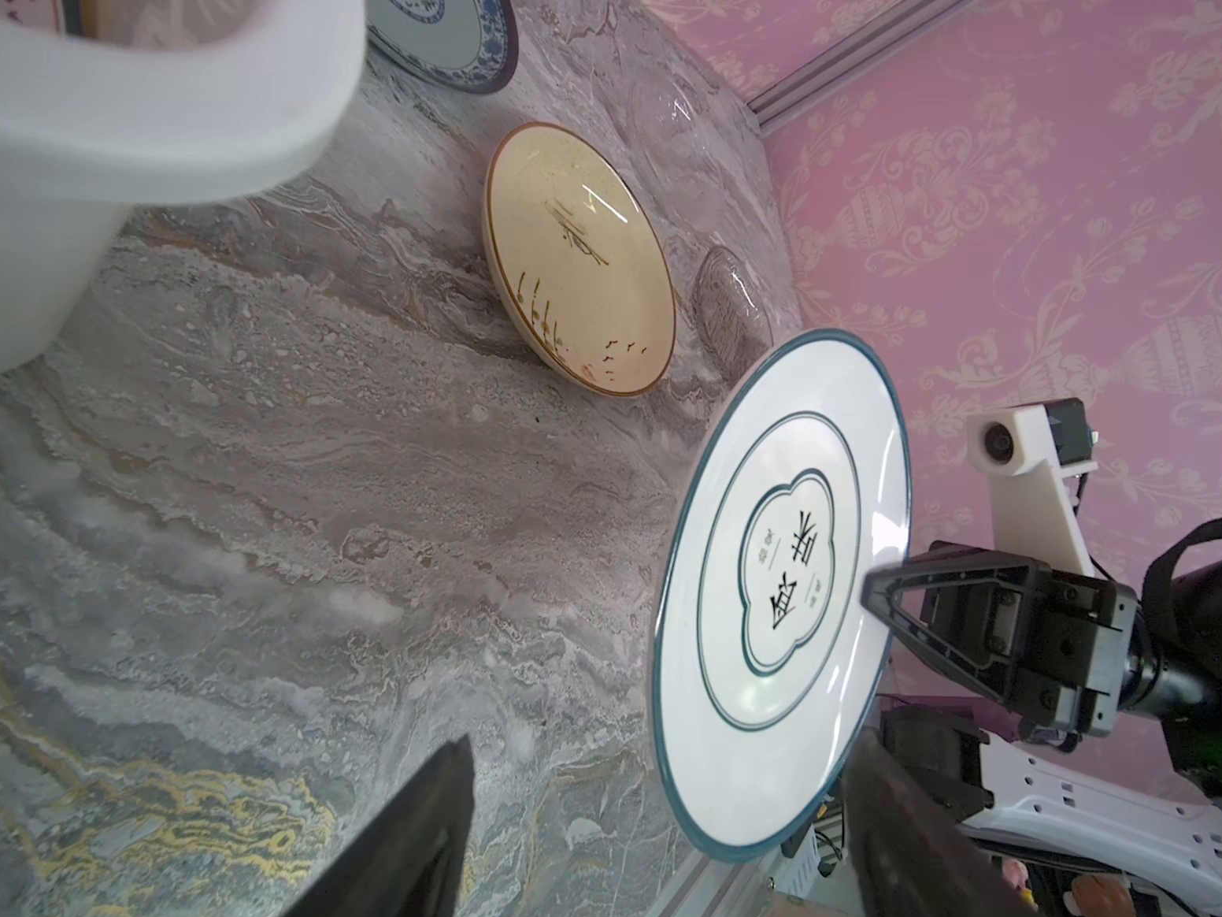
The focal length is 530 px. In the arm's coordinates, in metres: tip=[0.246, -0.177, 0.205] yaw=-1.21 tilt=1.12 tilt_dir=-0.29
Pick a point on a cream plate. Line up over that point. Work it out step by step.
Cream plate: pixel (573, 247)
Going straight down, the gripper lands at: (274, 708)
Error right in the picture ≈ 0.130 m
Error up in the picture ≈ 0.289 m
Picture right, in the arm's axes = (cos(yaw), sin(yaw)) = (cos(-1.21), sin(-1.21)) = (0.353, -0.936)
Picture up, in the arm's axes = (-sin(yaw), cos(yaw)) = (0.936, 0.353)
Move = error right * picture right + error up * picture up = 0.130 * (0.353, -0.936) + 0.289 * (0.936, 0.353) = (0.316, -0.020) m
Target = tip + move = (0.246, -0.177) + (0.316, -0.020) = (0.562, -0.197) m
Length of the move = sqrt(0.316^2 + (-0.020)^2) = 0.317 m
Already lined up (within 0.02 m)? 0.317 >= 0.02, so no
